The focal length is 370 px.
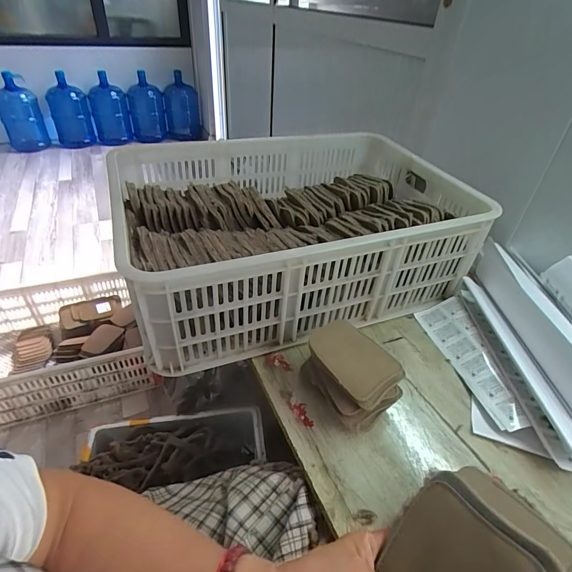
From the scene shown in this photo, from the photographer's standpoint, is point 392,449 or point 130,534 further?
point 392,449

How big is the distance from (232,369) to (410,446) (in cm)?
53.7

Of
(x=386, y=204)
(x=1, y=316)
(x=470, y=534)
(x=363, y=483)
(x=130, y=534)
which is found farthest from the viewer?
(x=1, y=316)

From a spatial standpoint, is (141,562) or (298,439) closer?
(141,562)

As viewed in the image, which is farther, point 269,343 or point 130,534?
point 269,343

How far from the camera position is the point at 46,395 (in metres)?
1.05

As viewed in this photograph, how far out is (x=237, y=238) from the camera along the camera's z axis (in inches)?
22.12

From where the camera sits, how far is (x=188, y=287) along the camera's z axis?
44.3 cm

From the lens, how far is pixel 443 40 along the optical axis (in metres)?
0.96

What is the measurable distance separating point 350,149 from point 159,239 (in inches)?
22.80

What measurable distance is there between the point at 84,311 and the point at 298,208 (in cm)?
103.5

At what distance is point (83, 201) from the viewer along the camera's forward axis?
251.4 centimetres

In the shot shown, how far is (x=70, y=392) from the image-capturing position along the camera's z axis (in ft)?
3.54

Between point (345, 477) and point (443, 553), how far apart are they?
0.21 m

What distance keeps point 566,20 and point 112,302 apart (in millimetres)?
1665

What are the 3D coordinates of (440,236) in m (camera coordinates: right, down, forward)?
(0.247, -0.079, 0.584)

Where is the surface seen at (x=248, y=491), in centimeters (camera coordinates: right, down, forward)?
(-4.7, 25.7, 45.7)

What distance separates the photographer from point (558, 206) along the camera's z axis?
0.97 m

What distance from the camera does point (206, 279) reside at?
44.7 cm

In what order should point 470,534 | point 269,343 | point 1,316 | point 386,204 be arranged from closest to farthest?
point 470,534
point 269,343
point 386,204
point 1,316

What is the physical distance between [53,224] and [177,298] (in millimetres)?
2126

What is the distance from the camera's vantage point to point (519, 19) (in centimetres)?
94.1

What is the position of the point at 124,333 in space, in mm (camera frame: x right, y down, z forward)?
(-561, 163, 1264)
